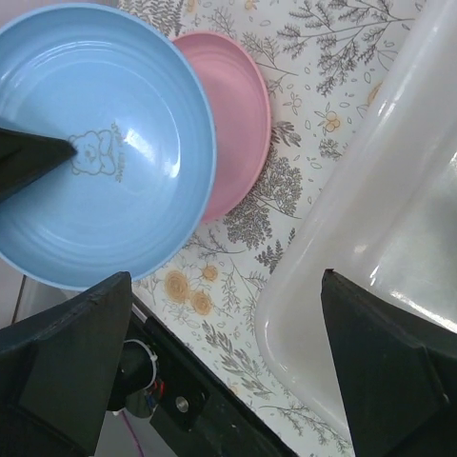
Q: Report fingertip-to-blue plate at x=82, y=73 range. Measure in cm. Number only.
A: 21.2
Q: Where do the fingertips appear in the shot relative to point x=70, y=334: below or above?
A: above
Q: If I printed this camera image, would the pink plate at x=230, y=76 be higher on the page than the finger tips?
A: yes
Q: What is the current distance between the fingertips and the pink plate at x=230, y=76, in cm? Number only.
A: 29.6
